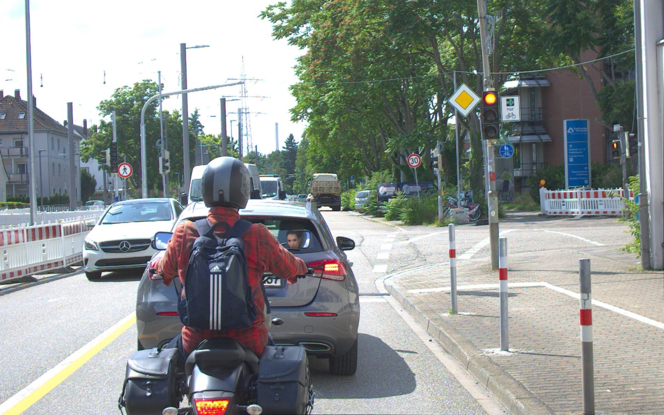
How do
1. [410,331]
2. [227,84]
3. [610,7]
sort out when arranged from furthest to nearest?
[610,7] → [227,84] → [410,331]

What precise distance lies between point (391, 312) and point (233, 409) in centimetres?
1040

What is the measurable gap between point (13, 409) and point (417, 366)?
143 inches

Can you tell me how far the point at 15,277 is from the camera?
21.5 metres

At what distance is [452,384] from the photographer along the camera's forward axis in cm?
946

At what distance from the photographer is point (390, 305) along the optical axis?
53.1ft

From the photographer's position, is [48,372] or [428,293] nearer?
[48,372]

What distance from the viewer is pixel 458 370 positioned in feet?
33.2

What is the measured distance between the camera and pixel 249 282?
5.30m

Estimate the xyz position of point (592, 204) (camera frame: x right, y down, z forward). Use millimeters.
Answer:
(9954, 53, 44901)

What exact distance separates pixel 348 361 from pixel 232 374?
4.31 meters

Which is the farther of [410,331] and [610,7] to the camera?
[610,7]

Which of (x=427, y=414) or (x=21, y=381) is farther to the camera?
(x=21, y=381)

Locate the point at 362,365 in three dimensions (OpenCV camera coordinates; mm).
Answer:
(260, 1285, 9460)

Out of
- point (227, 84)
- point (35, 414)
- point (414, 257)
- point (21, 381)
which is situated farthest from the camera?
point (227, 84)

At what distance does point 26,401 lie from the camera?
28.3 ft

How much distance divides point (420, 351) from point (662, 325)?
245 cm

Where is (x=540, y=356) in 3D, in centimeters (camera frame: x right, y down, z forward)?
(179, 129, 1005)

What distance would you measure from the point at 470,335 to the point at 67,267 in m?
14.4

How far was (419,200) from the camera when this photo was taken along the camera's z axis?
199 ft

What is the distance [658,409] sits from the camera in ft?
24.9

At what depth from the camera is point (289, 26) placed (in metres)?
70.3

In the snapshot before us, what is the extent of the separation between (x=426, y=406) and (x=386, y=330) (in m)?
4.78
